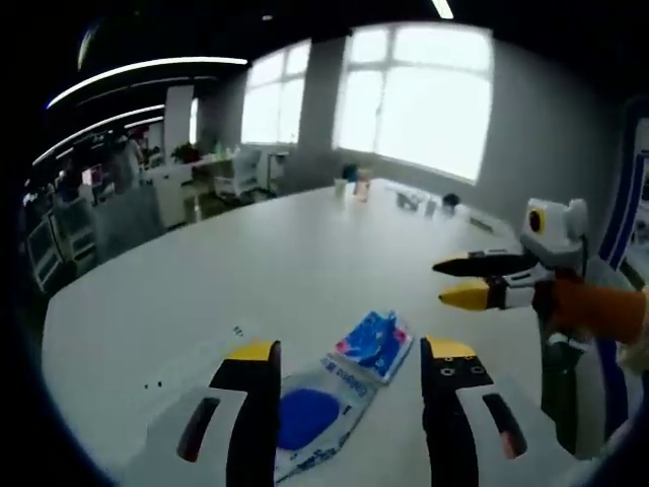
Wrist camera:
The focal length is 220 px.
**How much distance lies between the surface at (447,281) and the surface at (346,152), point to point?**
The surface at (346,152) lies at a distance from the surface at (447,281) of about 2240 mm.

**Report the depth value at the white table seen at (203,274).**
As far as I can tell, the white table seen at (203,274) is 469 mm from the camera.

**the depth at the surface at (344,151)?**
The z-distance from the camera to the surface at (344,151) is 2410 mm.

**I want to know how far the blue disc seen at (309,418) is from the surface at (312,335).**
The blue disc seen at (309,418) and the surface at (312,335) are 166 mm apart.

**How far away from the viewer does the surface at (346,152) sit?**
Seen from the camera, the surface at (346,152) lies at a depth of 2402 mm.

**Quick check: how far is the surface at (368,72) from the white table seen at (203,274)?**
A straight line from the surface at (368,72) to the white table seen at (203,274) would be 2548 mm long.

